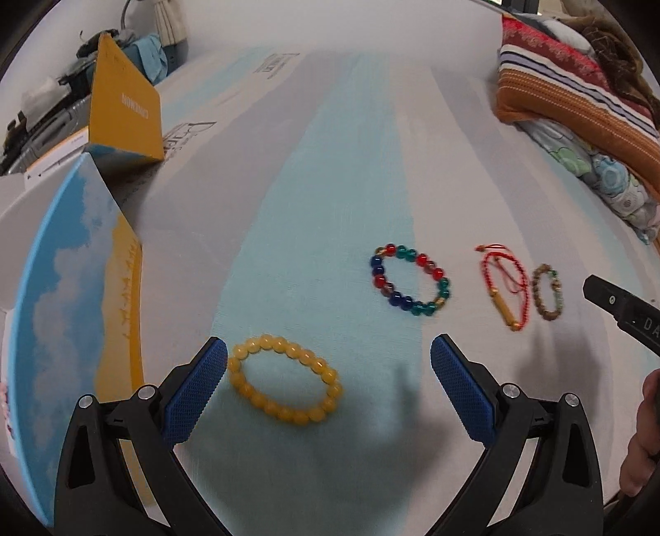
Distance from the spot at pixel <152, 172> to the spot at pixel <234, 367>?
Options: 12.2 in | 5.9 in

12.2 in

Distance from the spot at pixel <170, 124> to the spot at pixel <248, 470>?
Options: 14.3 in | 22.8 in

22.8 in

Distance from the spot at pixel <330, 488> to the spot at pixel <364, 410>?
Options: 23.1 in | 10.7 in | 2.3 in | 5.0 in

2.3 in

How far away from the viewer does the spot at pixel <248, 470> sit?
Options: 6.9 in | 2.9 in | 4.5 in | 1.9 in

4.5 in

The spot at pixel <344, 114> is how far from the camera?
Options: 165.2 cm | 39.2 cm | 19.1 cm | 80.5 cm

39.2 cm

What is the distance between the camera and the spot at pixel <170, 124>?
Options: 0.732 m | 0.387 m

0.387 m

